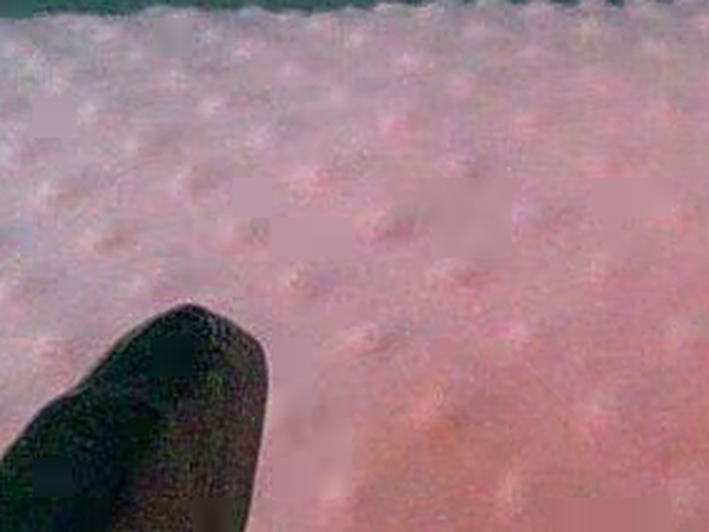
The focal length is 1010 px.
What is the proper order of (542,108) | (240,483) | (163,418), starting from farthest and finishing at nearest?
(542,108)
(240,483)
(163,418)

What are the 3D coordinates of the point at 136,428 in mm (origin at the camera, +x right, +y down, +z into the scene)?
(-15, 12, 75)

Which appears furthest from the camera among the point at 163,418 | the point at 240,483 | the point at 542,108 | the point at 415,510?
the point at 542,108

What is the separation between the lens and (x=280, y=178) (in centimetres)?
18.4

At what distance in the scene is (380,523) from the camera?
13.4 centimetres

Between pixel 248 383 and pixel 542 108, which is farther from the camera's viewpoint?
pixel 542 108

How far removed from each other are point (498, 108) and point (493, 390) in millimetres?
70

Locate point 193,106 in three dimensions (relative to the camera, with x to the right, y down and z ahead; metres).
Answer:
(-0.030, -0.031, 0.204)

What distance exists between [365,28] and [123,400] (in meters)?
0.155

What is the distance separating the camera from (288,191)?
182mm

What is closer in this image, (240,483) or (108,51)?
(240,483)

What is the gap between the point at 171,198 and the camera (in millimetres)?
185

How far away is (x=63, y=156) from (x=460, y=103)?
75mm

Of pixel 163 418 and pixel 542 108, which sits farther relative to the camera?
pixel 542 108

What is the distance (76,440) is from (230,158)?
118mm

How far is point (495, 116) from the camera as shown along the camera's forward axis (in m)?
0.191

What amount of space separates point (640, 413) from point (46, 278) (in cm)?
9.9

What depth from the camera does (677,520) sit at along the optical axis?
0.422 ft

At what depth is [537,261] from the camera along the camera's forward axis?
16.0 cm

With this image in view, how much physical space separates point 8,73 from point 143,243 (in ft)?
0.212

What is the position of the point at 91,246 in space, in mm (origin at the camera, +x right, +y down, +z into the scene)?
(-43, -3, 179)

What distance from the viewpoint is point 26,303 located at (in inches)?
6.71

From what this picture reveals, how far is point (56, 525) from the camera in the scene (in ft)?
0.226
